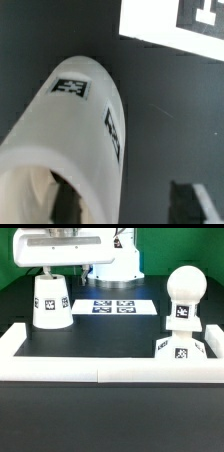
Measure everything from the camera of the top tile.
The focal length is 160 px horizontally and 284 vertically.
1. i need the depth for the shade seen at (75, 140)
(Unit: cm)
7.2
2. How far apart, point to point, are point (196, 41) and the shade seen at (75, 140)? (Unit: cm)
13.3
3. Relative to the camera, is point (72, 100) farther off than point (168, 92)? Answer yes or no.
no
4. I'd like the distance from the camera to point (5, 58). (Unit: cm)
15.2
